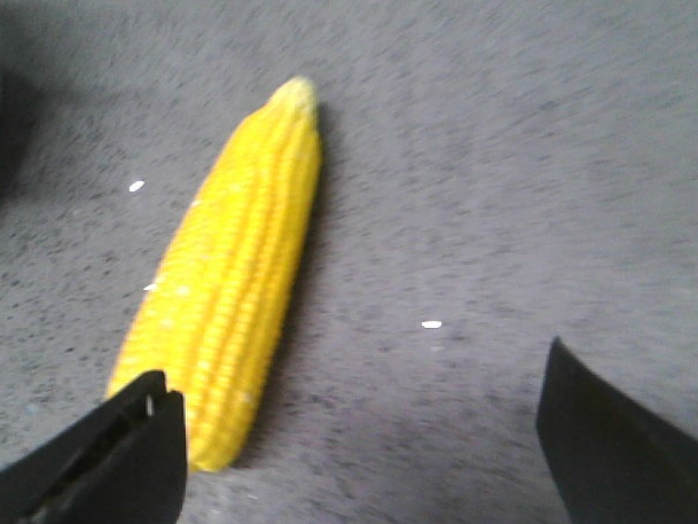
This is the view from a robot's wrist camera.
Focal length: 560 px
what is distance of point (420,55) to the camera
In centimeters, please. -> 31.3 cm.
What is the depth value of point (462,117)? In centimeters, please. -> 29.1 cm.
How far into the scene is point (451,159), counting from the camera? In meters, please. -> 0.278 m.
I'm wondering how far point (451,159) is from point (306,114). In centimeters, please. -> 7.5 cm.
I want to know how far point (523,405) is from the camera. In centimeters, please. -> 22.2 cm.
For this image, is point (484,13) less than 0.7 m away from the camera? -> Yes.
